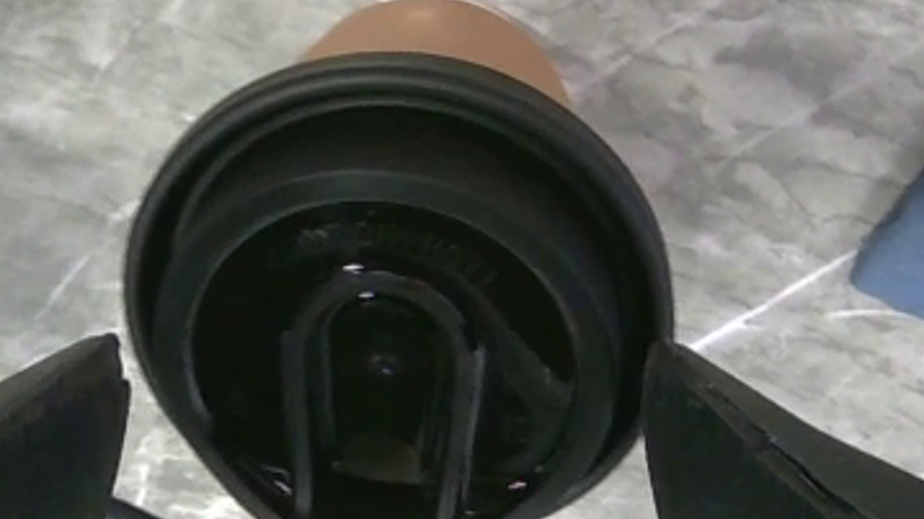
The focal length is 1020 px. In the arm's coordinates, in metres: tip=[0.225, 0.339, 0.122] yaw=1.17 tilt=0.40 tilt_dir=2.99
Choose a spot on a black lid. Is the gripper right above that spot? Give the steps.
Black lid: pixel (398, 274)
Where the gripper would land: (381, 353)
Gap right in the image: about 0.003 m
Gap up in the image: about 0.014 m
Image right, in the arm's axes = (cos(yaw), sin(yaw)) = (cos(1.17), sin(1.17)) = (0.390, 0.921)
Image up, in the arm's axes = (-sin(yaw), cos(yaw)) = (-0.921, 0.390)
Move = gap right * image right + gap up * image up = 0.003 * (0.390, 0.921) + 0.014 * (-0.921, 0.390) = (-0.012, 0.008) m
Goal = tip + move = (0.225, 0.339) + (-0.012, 0.008) = (0.213, 0.347) m
Length of the move = sqrt((-0.012)^2 + 0.008^2) = 0.014 m
Lined up (within 0.02 m)? 0.014 < 0.02, so yes
